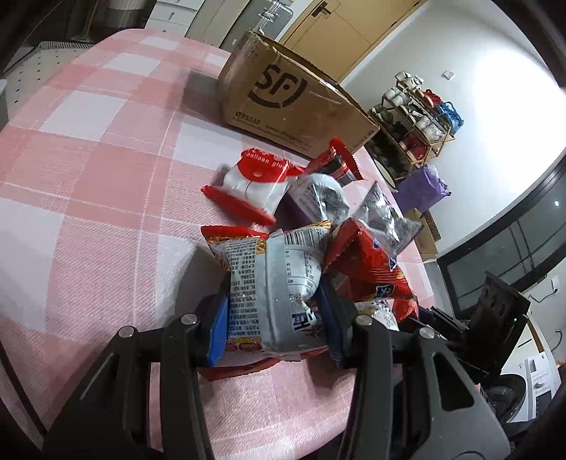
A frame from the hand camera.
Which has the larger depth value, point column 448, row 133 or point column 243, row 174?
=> point column 448, row 133
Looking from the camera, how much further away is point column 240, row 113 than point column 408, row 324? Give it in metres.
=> 0.06
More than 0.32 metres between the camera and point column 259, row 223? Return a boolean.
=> False
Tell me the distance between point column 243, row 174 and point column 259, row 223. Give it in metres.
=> 0.04
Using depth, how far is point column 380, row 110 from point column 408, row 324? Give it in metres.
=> 1.93
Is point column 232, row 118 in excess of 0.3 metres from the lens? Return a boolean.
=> False
